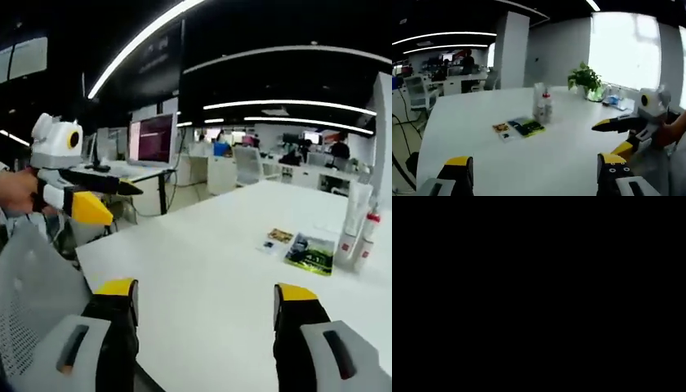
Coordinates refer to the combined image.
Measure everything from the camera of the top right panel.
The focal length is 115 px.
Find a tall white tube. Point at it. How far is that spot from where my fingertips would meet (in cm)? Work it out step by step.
Where the fingertips would meet: pixel (533, 148), depth: about 12.4 cm
Tall white tube: pixel (538, 101), depth: about 51.4 cm
Ahead = object depth - fingertip depth = 51.4 - 12.4 = 39.0 cm
Right of the fingertips: about 1.2 cm
Down from the fingertips: about -6.2 cm
Distance = sqrt(ahead^2 + right^2 + down^2) = sqrt(39.0^2 + 1.2^2 + (-6.2)^2) = 39.5 cm
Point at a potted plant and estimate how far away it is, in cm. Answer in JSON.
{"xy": [584, 80], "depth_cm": 112.8}
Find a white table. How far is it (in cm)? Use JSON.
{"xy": [523, 157], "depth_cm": 31.7}
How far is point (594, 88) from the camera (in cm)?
117.5
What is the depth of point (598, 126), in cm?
22.5
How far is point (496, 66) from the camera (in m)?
2.92
